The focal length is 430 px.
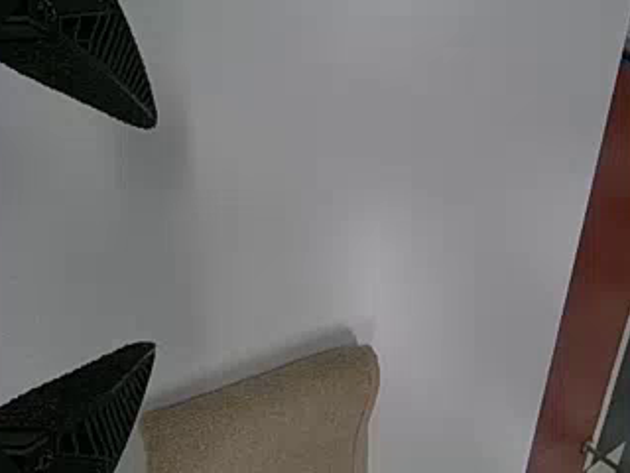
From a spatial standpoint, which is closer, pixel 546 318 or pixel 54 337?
pixel 54 337

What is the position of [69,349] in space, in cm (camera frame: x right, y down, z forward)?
(-13.6, 6.3, 23.8)

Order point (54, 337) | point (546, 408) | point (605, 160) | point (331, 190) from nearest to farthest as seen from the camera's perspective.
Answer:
point (54, 337) → point (331, 190) → point (605, 160) → point (546, 408)

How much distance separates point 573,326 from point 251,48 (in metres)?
2.59

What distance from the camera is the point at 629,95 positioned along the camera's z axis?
1.91 m

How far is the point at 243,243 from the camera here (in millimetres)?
270

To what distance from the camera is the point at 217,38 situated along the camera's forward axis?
226mm

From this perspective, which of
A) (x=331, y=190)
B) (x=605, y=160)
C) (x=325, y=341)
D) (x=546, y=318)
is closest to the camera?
(x=331, y=190)

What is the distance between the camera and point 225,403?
291mm

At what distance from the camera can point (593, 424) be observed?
283.5cm

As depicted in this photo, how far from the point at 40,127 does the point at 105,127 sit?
0.03m

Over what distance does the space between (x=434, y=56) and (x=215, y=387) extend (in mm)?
276

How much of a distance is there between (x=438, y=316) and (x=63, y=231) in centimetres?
30.4

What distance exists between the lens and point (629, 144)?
6.658ft

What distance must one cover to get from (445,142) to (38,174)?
26.7 cm

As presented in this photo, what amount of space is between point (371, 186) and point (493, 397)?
1.074 ft

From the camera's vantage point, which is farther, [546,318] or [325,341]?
[546,318]

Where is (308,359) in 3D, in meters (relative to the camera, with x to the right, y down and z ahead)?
(-0.005, 0.093, 0.322)

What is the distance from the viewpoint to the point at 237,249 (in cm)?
26.9

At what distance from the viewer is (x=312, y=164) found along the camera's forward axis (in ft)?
0.91

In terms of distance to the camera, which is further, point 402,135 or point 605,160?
point 605,160

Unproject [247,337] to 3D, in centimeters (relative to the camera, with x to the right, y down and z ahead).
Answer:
(-4.6, 6.9, 29.3)

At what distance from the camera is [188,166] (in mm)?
239
